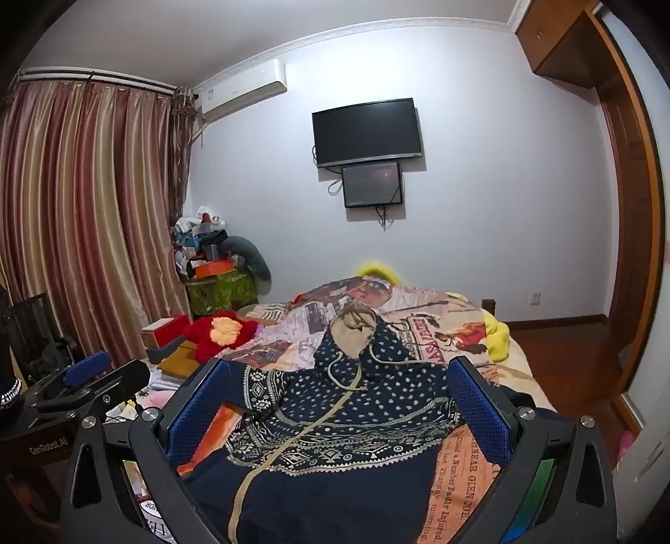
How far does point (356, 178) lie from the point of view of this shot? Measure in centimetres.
Approximately 165.7 centimetres.
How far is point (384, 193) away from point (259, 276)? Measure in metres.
I get 1.184 metres.
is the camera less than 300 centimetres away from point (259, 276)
yes
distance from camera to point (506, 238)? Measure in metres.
Roughly 1.519 metres from the viewpoint.
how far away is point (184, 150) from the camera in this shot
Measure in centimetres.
Point (184, 150) sits about 188.4 centimetres away.
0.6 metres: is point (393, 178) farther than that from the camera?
yes
